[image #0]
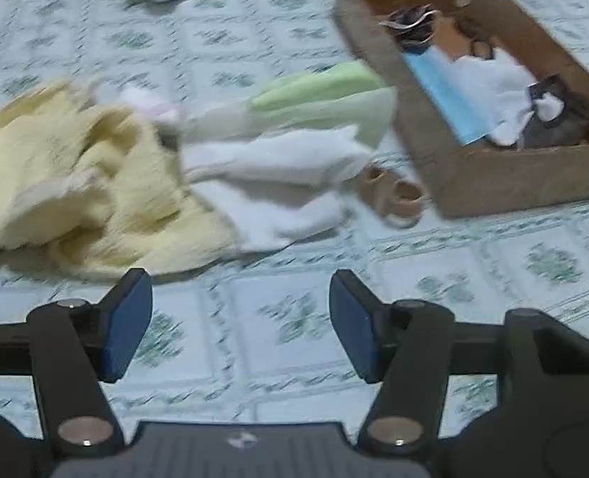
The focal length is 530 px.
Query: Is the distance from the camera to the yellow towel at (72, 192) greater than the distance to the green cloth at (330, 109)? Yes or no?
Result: No
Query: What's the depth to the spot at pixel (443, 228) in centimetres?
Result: ~39.2 cm
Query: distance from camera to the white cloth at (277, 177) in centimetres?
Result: ~35.1 cm
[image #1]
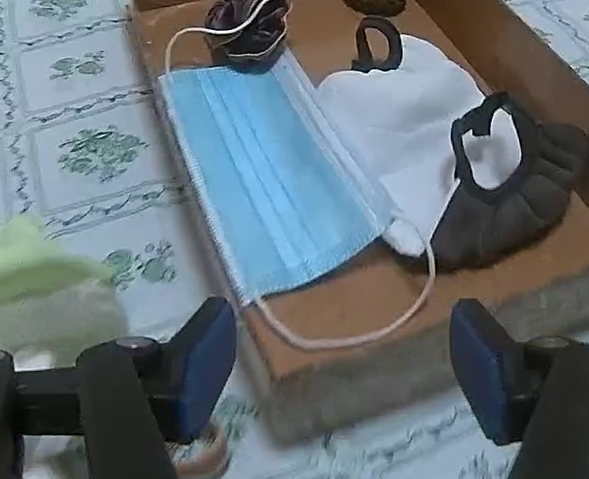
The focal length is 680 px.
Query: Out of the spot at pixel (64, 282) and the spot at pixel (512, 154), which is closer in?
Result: The spot at pixel (64, 282)
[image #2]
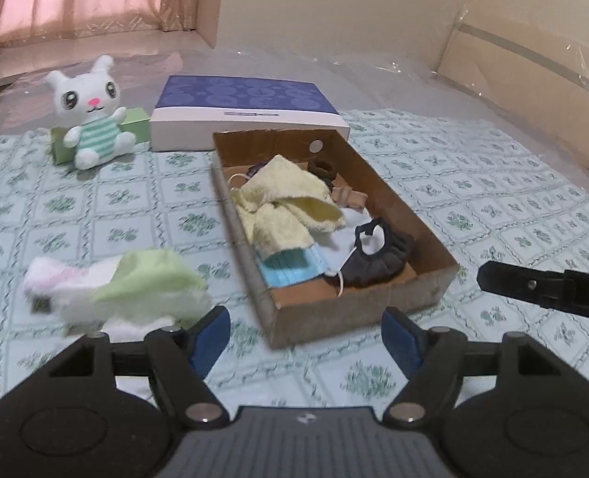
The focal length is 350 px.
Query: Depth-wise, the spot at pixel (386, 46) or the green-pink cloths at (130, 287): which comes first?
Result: The green-pink cloths at (130, 287)
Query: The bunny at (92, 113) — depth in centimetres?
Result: ~45.4 cm
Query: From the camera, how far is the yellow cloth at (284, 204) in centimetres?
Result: ~41.8 cm
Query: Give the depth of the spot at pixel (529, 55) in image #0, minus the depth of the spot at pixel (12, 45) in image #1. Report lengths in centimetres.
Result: 10.7 cm
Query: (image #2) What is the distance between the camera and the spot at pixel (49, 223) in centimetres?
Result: ~38.4 cm
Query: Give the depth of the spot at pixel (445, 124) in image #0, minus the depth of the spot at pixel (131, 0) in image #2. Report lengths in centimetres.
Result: -108.9 cm
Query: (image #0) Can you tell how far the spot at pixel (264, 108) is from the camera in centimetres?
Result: ~34.5 cm
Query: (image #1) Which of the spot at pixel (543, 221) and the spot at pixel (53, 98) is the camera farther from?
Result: The spot at pixel (53, 98)
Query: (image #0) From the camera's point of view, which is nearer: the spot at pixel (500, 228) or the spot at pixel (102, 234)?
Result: The spot at pixel (102, 234)
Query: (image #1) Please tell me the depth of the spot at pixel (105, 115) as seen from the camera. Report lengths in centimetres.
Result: ~40.3 cm
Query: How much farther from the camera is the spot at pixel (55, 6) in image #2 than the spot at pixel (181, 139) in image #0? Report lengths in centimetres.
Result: 90.3 cm
